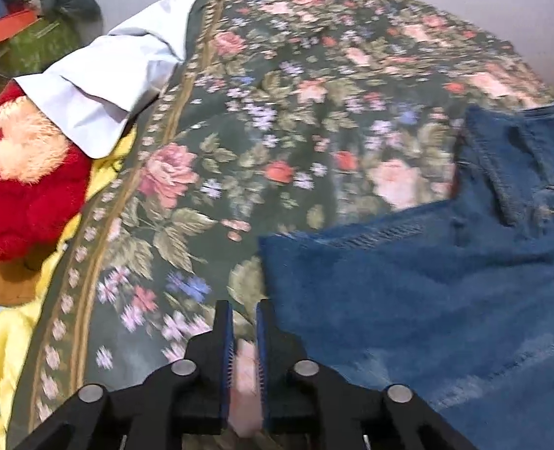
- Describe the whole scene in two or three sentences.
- A dark fabric printed with pink, white and purple flowers fills most of the view, with blue denim lying on its right side. On the left are a fuzzy red item, some yellow fabric and a white cloth. Black gripper parts reach in from the bottom edge.
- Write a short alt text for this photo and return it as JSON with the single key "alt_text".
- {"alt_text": "A black gripper over a dark floral fabric with a piece of blue denim lying on it."}
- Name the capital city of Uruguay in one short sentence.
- The capital of Uruguay is Montevideo.
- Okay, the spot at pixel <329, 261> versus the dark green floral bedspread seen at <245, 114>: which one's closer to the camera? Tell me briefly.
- The spot at pixel <329, 261> is the nearer one.
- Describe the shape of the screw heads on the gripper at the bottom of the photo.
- The screw heads are round.
